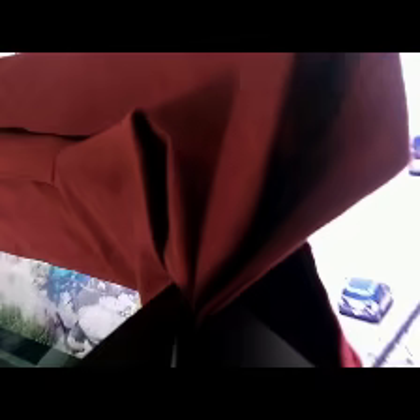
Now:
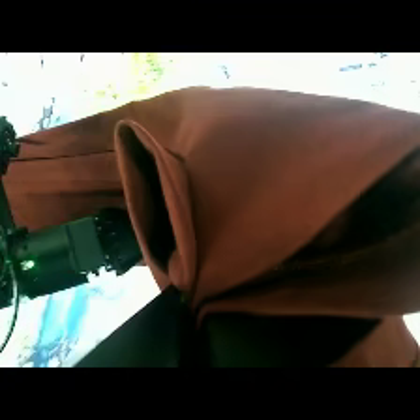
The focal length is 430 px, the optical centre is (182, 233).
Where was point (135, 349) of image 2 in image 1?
on the gripper
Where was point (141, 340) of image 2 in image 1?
on the gripper
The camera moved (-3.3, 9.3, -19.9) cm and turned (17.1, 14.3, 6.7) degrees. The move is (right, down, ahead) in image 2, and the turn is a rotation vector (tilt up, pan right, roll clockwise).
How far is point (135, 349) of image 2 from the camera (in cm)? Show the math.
Match in image 1: it moves with the camera, so can't triangulate
Depth: about 10.7 cm
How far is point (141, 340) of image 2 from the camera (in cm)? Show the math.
Match in image 1: it moves with the camera, so can't triangulate
Depth: about 11.2 cm
